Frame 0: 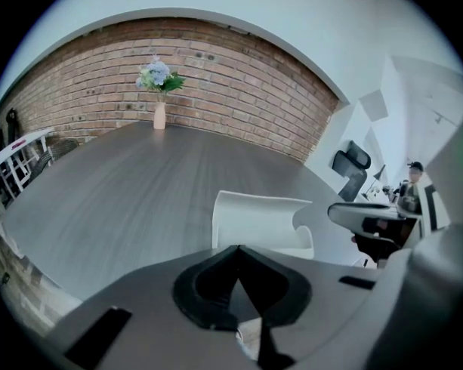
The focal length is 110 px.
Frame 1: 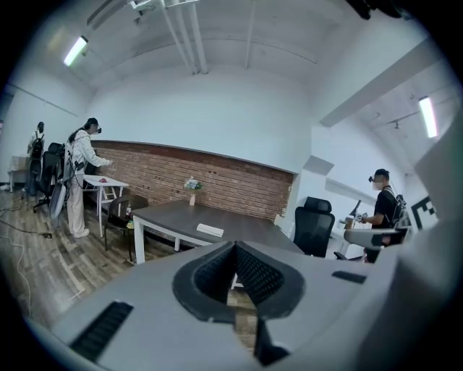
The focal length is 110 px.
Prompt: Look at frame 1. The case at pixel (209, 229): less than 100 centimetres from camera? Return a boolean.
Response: True

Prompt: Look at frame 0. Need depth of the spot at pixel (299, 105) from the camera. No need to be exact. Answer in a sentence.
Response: In camera coordinates, the spot at pixel (299, 105) has a depth of 67 centimetres.

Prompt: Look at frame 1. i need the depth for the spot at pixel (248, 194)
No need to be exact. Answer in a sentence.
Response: Relative to the camera, the spot at pixel (248, 194) sits at a depth of 140 centimetres.

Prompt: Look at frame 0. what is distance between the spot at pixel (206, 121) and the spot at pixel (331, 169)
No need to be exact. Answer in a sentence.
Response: The spot at pixel (331, 169) lies at a distance from the spot at pixel (206, 121) of about 88 centimetres.

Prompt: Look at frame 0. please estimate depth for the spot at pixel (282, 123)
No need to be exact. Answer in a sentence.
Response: The camera sees the spot at pixel (282, 123) at a depth of 74 centimetres.

